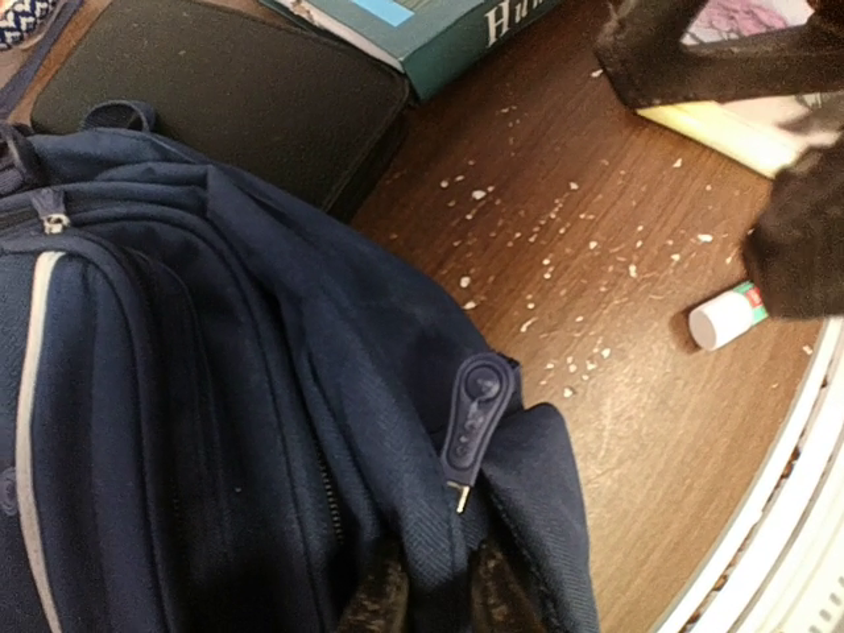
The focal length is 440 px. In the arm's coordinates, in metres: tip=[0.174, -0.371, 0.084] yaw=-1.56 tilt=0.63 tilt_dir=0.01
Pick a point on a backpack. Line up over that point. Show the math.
Backpack: pixel (251, 408)
Spot straight below the gripper: (437, 559)
Error right in the picture ≈ -0.044 m
Error up in the picture ≈ 0.034 m
Picture right, in the arm's axes = (cos(yaw), sin(yaw)) = (cos(-1.56), sin(-1.56)) = (0.011, -1.000)
Picture up, in the arm's axes = (-sin(yaw), cos(yaw)) = (1.000, 0.011)
Move = error right * picture right + error up * picture up = -0.044 * (0.011, -1.000) + 0.034 * (1.000, 0.011) = (0.034, 0.044) m
Goal = tip + move = (0.174, -0.371) + (0.034, 0.044) = (0.208, -0.327) m
Length of the move = sqrt(0.034^2 + 0.044^2) = 0.056 m
Lined up before the move (within 0.02 m)? 0.056 >= 0.02, so no
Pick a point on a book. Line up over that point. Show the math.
Book: pixel (429, 40)
Spot straight below the gripper: (437, 559)
Error right in the picture ≈ -0.004 m
Error up in the picture ≈ 0.176 m
Picture right, in the arm's axes = (cos(yaw), sin(yaw)) = (cos(-1.56), sin(-1.56)) = (0.011, -1.000)
Picture up, in the arm's axes = (-sin(yaw), cos(yaw)) = (1.000, 0.011)
Move = error right * picture right + error up * picture up = -0.004 * (0.011, -1.000) + 0.176 * (1.000, 0.011) = (0.176, 0.006) m
Goal = tip + move = (0.174, -0.371) + (0.176, 0.006) = (0.350, -0.365) m
Length of the move = sqrt(0.176^2 + 0.006^2) = 0.176 m
Lined up before the move (within 0.02 m)? 0.176 >= 0.02, so no
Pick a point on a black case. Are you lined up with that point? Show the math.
Black case: pixel (280, 102)
Spot straight below the gripper: (437, 559)
Error right in the picture ≈ -0.064 m
Error up in the picture ≈ 0.155 m
Picture right, in the arm's axes = (cos(yaw), sin(yaw)) = (cos(-1.56), sin(-1.56)) = (0.011, -1.000)
Picture up, in the arm's axes = (-sin(yaw), cos(yaw)) = (1.000, 0.011)
Move = error right * picture right + error up * picture up = -0.064 * (0.011, -1.000) + 0.155 * (1.000, 0.011) = (0.154, 0.066) m
Goal = tip + move = (0.174, -0.371) + (0.154, 0.066) = (0.328, -0.305) m
Length of the move = sqrt(0.154^2 + 0.066^2) = 0.168 m
Lined up (within 0.02 m)? 0.168 >= 0.02, so no
